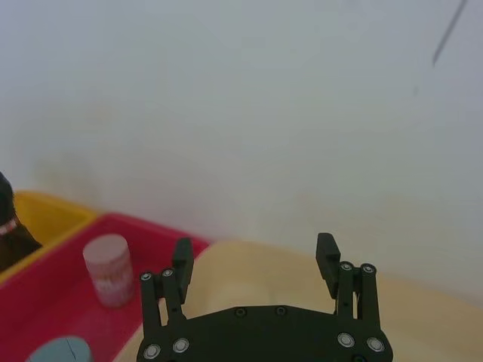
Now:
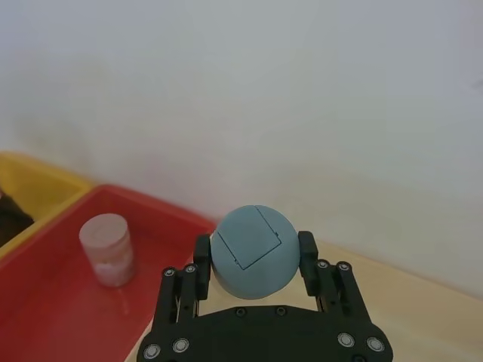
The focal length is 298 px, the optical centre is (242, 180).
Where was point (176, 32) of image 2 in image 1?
[167, 71]
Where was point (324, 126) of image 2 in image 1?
[297, 139]
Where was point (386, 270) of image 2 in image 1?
hidden
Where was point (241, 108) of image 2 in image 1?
[225, 130]
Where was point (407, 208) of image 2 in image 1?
[382, 210]
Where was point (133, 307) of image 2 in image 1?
[131, 325]
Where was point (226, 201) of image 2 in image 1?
[219, 220]
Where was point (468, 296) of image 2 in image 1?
[457, 297]
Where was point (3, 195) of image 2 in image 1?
[18, 225]
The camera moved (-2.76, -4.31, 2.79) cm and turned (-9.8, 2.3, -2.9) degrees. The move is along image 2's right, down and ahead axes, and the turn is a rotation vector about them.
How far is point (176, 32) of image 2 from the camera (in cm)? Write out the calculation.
In image 1: (167, 71)
Lens distortion: small
Without the rotation = (167, 71) rotated by (9.8, -2.3, 2.9) degrees = (155, 3)
Shift in y = 3 - 32 = -29 px
Pixels from centre = 3 - 180 = -177 px
Depth = (focal length * move down - pixels from centre * move ahead) / shift = (298 * (-4.31) - (-177) * 2.79) / (-29) = (-1284.38 - (-493.83)) / (-29) = -790.55 / (-29) = 27.3 cm
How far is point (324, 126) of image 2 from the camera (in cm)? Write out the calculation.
In image 1: (297, 139)
Lens distortion: small
Without the rotation = (297, 139) rotated by (9.8, -2.3, 2.9) degrees = (290, 88)
Shift in y = 88 - 126 = -38 px
Pixels from centre = 88 - 180 = -92 px
Depth = (focal length * move down - pixels from centre * move ahead) / shift = (298 * (-4.31) - (-92) * 2.79) / (-38) = (-1284.38 - (-256.68)) / (-38) = -1027.7 / (-38) = 27.0 cm
